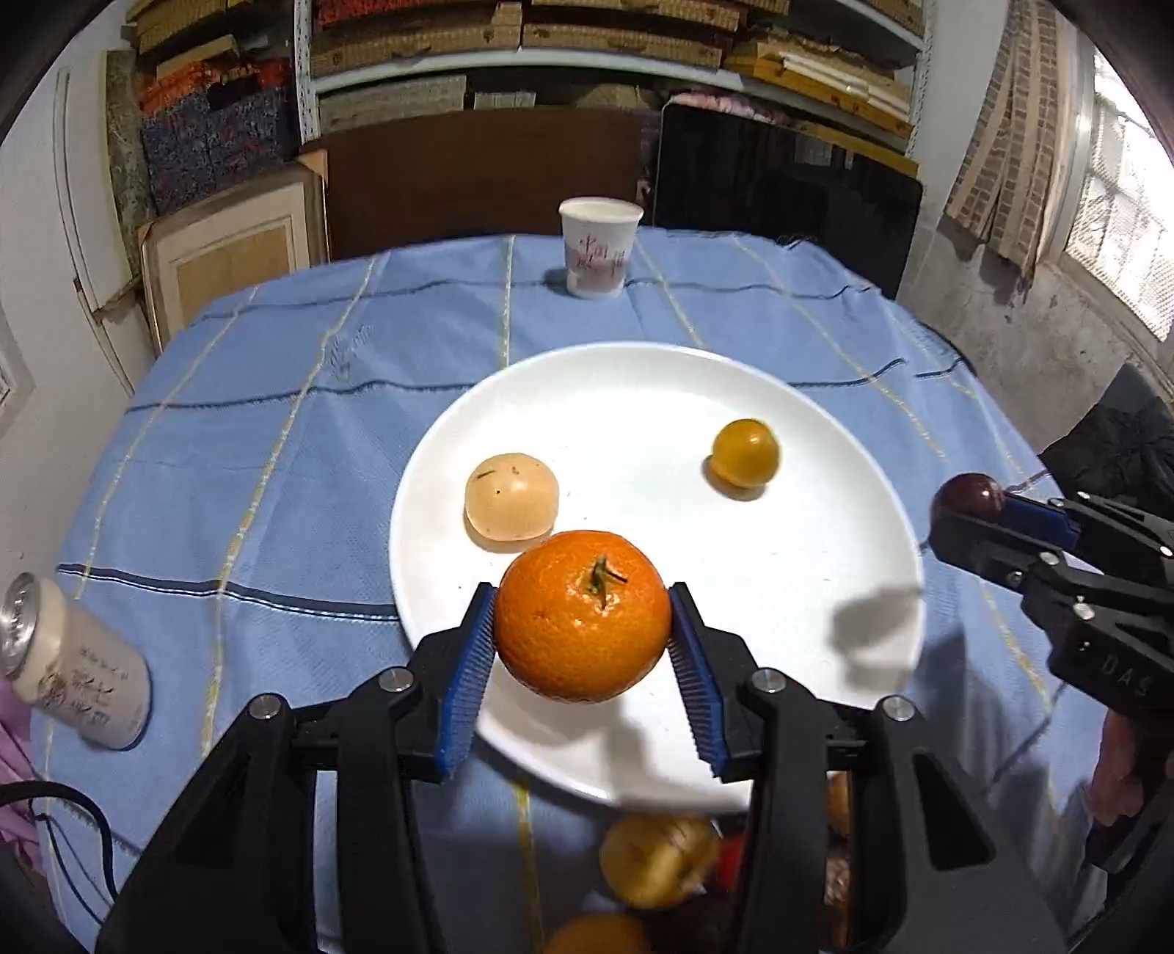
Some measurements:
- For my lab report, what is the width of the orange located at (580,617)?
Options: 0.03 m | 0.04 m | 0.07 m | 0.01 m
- 0.04 m
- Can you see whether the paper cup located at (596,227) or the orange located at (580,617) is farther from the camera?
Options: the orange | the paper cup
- the paper cup
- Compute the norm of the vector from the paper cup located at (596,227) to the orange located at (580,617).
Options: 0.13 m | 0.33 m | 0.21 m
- 0.33 m
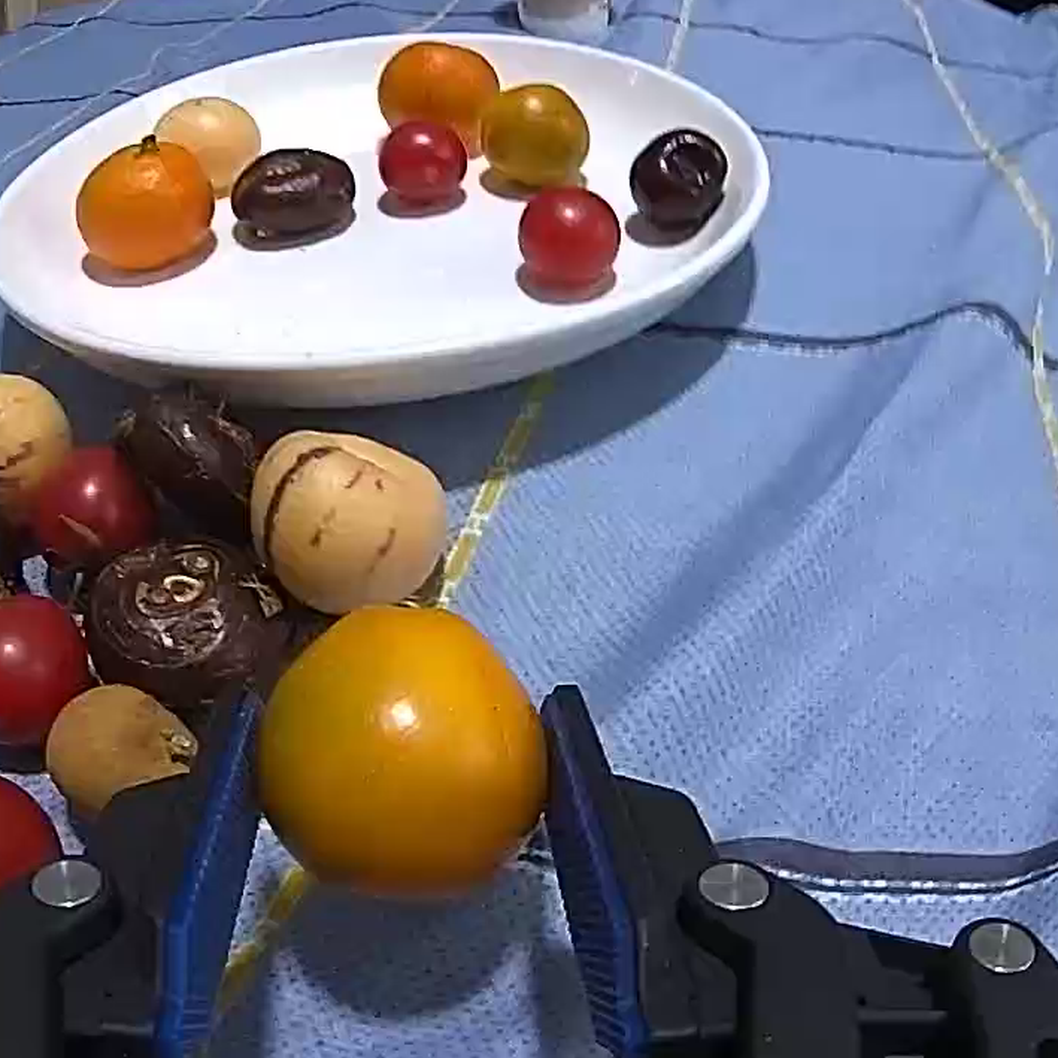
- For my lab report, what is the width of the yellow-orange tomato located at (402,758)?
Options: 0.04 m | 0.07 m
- 0.04 m
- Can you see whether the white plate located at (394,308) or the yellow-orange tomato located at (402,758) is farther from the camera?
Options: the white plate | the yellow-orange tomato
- the white plate
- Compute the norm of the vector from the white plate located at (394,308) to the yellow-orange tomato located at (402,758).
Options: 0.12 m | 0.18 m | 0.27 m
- 0.18 m
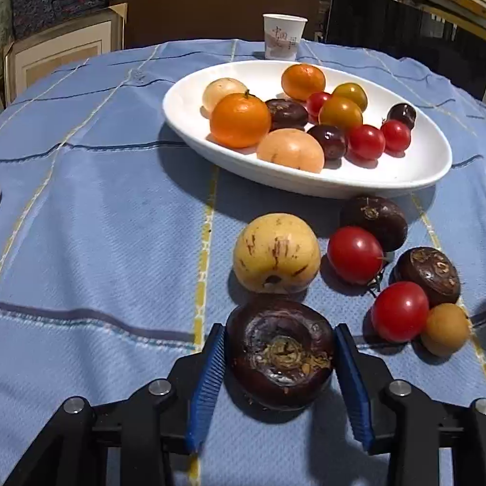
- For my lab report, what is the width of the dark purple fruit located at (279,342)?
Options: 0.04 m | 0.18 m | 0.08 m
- 0.04 m
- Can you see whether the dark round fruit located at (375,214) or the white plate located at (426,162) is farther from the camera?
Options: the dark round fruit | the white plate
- the white plate
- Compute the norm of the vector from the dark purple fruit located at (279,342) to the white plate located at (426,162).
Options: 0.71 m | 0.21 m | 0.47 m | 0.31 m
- 0.21 m
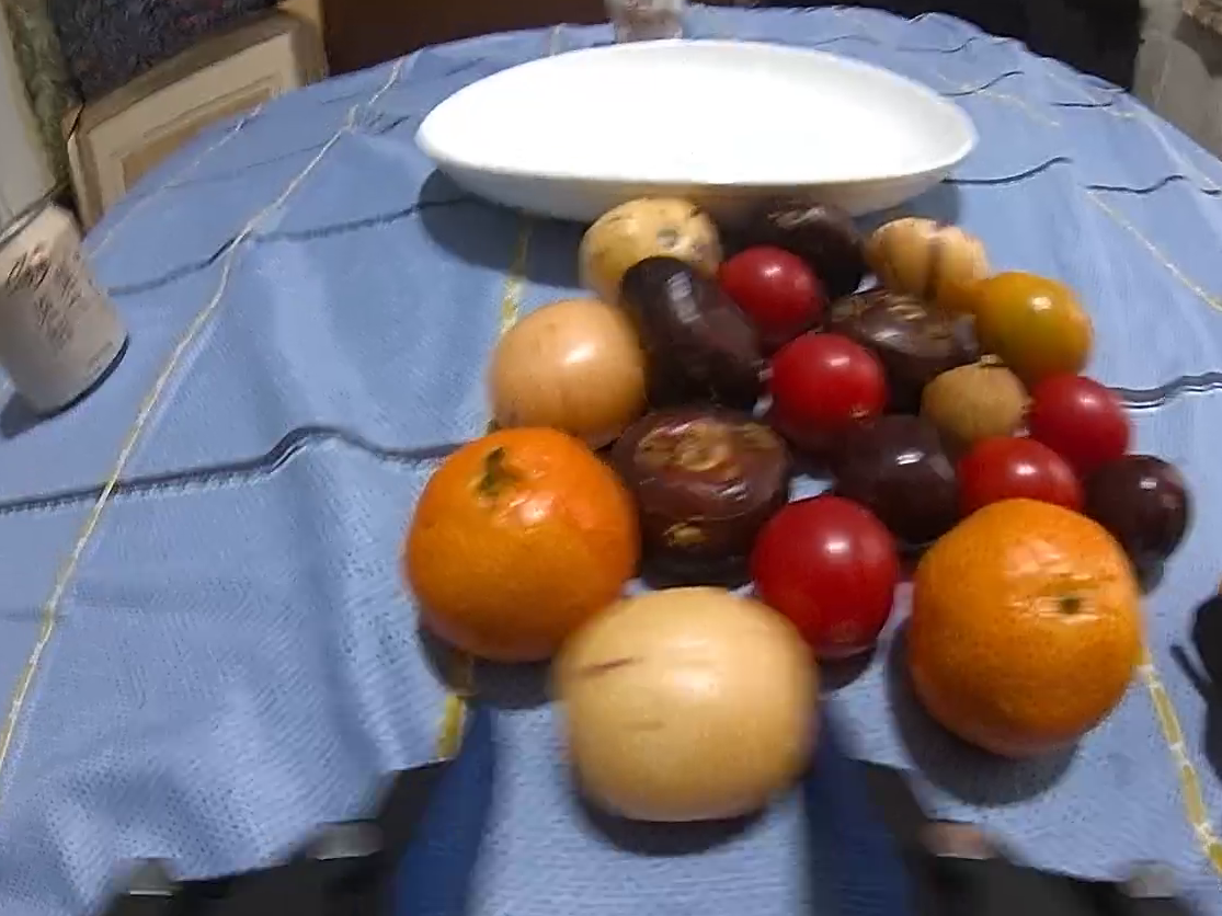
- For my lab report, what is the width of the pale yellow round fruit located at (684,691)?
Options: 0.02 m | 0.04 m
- 0.04 m
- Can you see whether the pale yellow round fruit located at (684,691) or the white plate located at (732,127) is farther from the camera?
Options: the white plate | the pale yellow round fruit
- the white plate
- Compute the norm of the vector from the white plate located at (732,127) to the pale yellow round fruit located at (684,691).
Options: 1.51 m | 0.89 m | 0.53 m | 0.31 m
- 0.31 m
